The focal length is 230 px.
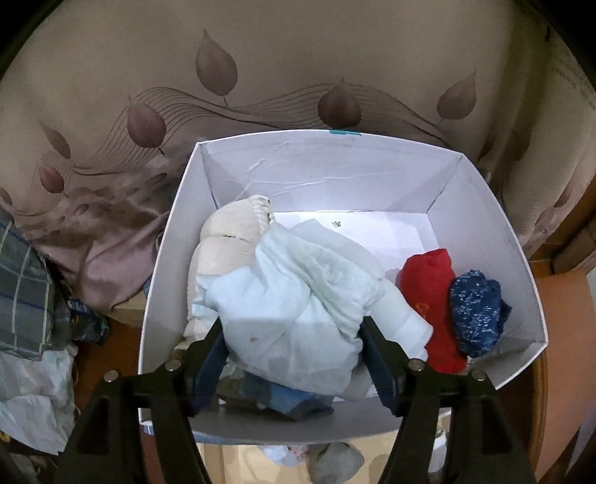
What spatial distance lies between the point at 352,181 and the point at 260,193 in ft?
0.36

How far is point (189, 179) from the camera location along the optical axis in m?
0.17

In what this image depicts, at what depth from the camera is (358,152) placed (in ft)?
0.72

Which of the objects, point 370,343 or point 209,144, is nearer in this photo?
point 370,343

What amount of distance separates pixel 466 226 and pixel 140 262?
634mm

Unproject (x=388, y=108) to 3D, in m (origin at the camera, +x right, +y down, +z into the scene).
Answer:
(0.121, -0.191, 0.233)

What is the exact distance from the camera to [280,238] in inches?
4.25

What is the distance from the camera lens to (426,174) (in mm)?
238

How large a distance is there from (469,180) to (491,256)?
0.09 metres

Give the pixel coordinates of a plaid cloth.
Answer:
(26, 282)

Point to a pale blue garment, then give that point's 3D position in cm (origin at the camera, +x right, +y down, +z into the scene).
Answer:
(298, 298), at (0.2, 1.9, 10.1)

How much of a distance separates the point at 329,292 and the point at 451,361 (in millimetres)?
163

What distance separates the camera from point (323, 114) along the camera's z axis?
0.26 m

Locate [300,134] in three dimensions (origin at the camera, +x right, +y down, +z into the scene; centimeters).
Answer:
(0.6, -11.8, 20.0)

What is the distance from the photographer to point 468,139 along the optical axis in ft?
0.82

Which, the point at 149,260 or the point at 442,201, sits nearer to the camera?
the point at 442,201

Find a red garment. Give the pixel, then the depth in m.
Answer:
(432,282), 0.183 m

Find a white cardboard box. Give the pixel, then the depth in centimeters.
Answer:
[167, 242], 13.9 centimeters

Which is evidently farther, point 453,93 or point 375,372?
point 453,93

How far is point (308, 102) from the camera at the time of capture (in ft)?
0.79

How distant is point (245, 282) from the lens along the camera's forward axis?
105 mm

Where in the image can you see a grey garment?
(335, 462)
